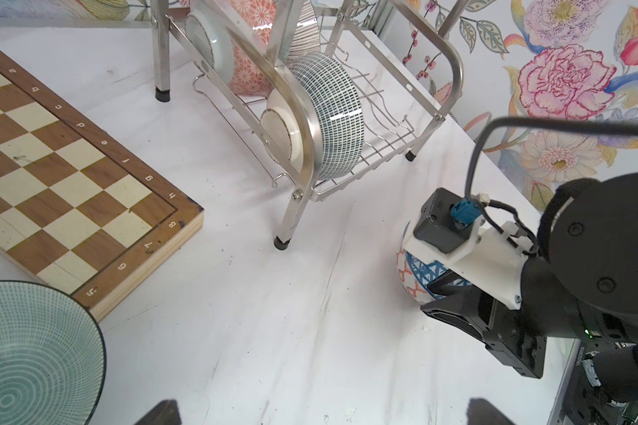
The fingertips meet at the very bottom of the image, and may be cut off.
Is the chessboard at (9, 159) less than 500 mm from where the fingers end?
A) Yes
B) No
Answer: A
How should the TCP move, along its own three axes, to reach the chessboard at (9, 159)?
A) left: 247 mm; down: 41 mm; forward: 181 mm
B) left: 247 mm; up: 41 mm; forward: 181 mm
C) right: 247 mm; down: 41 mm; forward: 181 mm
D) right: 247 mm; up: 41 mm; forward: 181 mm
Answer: B
